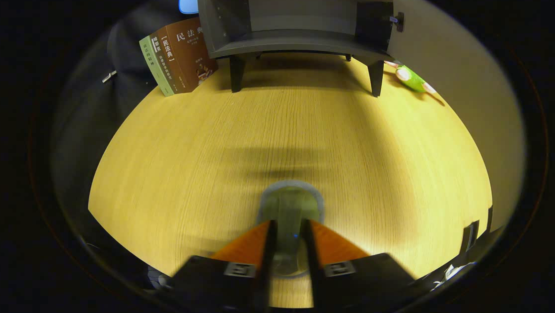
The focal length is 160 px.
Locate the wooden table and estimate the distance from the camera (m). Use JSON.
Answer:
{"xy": [192, 158], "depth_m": 0.247}

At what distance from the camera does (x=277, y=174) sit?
216mm

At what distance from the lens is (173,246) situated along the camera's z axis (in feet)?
0.535

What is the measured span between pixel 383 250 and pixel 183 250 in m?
0.263

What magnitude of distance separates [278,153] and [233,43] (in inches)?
12.25

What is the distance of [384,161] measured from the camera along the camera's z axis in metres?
0.205

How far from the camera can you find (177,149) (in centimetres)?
26.2

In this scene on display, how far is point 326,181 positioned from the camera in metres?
0.202

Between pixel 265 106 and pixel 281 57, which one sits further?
pixel 281 57

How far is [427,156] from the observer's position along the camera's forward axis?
0.195m

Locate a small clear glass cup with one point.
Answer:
[290,208]

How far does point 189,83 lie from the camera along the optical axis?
0.367 metres

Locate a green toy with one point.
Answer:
(412, 79)

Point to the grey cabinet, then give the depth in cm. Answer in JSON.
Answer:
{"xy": [296, 39], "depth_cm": 24.3}

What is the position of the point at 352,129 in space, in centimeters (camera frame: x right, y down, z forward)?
(12.3, -5.2, 24.5)

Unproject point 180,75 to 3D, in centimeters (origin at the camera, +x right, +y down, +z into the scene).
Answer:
(-26.8, -24.6, 32.8)

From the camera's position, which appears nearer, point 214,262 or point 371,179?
point 214,262

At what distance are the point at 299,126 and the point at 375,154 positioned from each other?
0.430 feet

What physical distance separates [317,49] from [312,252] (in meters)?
0.316

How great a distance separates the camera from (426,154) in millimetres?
198

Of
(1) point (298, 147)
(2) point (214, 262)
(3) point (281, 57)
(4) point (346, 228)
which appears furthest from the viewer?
(3) point (281, 57)
